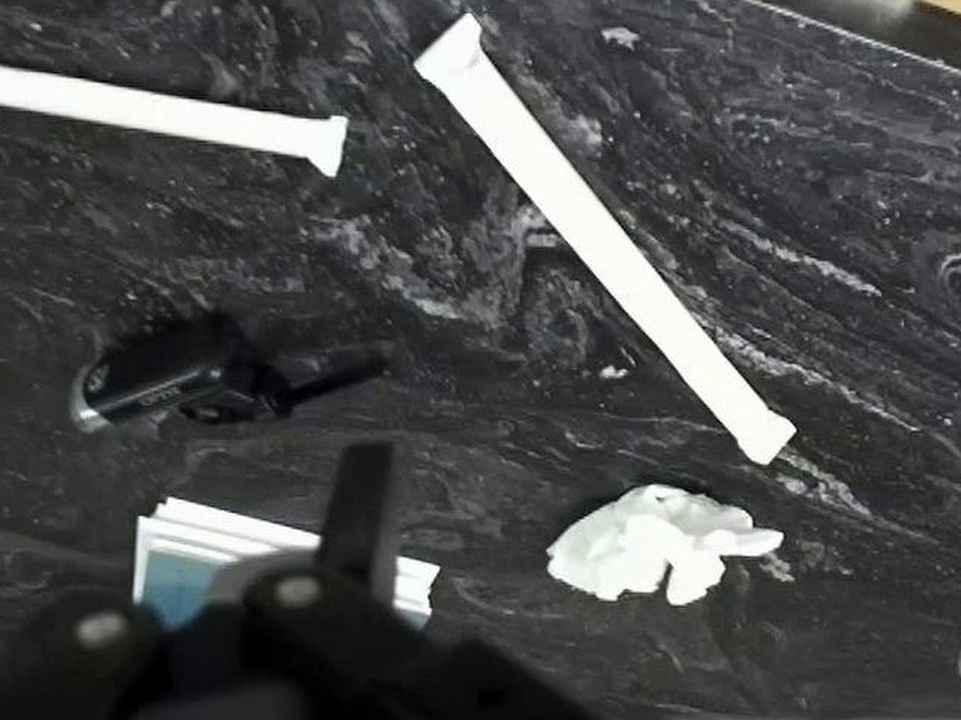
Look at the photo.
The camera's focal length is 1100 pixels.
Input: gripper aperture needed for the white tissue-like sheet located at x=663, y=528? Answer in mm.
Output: Just about 45 mm.
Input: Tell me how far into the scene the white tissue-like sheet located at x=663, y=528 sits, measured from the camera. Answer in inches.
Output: Roughly 20.2 in.
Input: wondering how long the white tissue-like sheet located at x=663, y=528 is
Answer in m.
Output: Best guess, 0.103 m.
